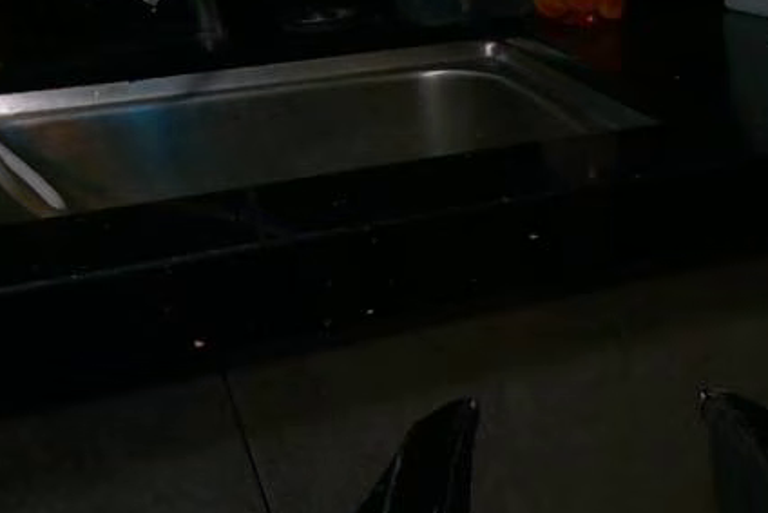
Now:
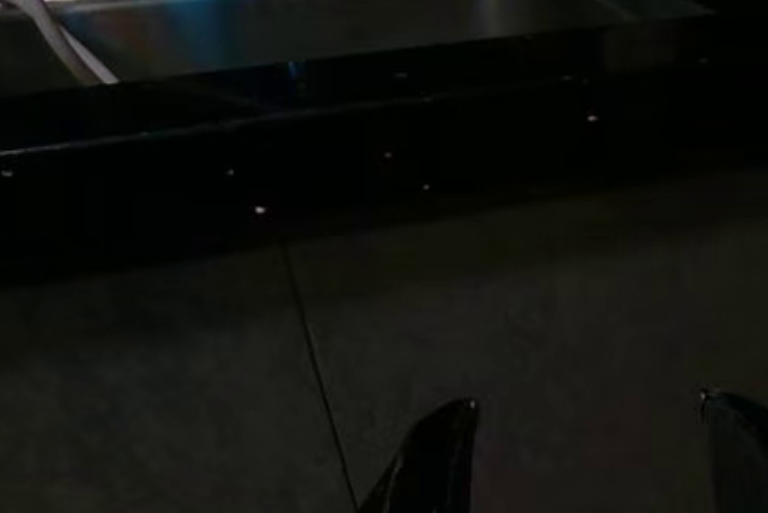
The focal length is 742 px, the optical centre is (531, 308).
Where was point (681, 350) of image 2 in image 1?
[636, 449]
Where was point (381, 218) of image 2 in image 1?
[325, 340]
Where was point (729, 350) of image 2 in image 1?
[683, 446]
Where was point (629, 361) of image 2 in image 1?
[584, 464]
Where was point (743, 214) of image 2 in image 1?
[688, 315]
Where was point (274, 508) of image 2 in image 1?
out of view
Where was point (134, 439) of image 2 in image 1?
out of view
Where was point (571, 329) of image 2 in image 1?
[524, 436]
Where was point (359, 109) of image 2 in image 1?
[299, 240]
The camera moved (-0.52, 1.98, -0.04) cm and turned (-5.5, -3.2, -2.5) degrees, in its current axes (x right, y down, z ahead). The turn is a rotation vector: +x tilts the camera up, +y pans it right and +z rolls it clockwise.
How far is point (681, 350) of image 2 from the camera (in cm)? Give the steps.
Match in image 1: (636, 449)
Lens distortion: small
Without the rotation = (636, 449) rotated by (5.5, 3.2, 2.5) degrees = (672, 383)
Disparity in y = 383 - 350 = 33 px
Pixels from centre = 383 - 308 = 75 px
Depth = (focal length · move down - pixels from centre · move ahead) / disparity = (742 · 1.98 - 75 · (-0.04)) / 33 = (1469.16 - (-3)) / 33 = 1472.16 / 33 = 44.6 cm
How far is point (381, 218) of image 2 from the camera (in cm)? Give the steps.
Match in image 1: (325, 340)
Lens distortion: small
Without the rotation = (325, 340) rotated by (5.5, 3.2, 2.5) degrees = (369, 261)
Disparity in y = 261 - 218 = 43 px
Pixels from centre = 261 - 308 = -47 px
Depth = (focal length · move down - pixels from centre · move ahead) / disparity = (742 · 1.98 - (-47) · (-0.04)) / 43 = (1469.16 - 1.88) / 43 = 1467.28 / 43 = 34.1 cm
